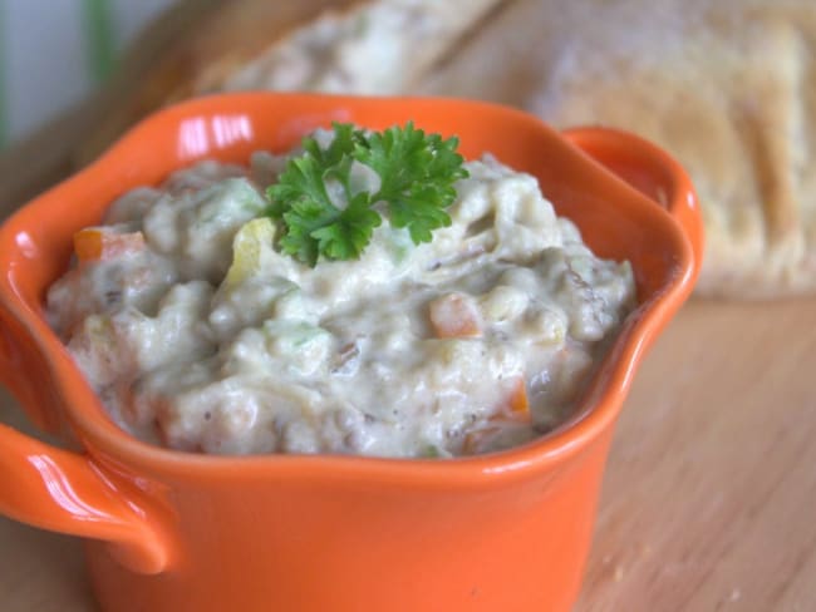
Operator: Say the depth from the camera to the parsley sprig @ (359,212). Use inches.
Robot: 9.9 in
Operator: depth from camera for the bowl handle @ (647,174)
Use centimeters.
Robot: 29.5 cm
